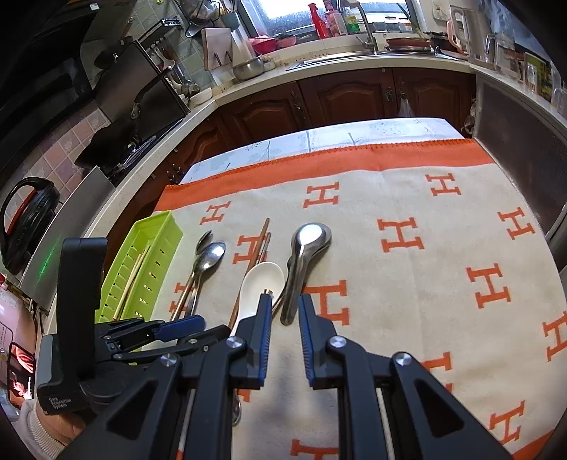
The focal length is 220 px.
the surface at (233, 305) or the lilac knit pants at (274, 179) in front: No lilac knit pants in this image.
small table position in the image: (354, 134)
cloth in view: YES.
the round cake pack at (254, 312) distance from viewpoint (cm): Can't see any round cake pack.
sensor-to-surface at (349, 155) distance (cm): 32.3
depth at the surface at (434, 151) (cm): 26.9
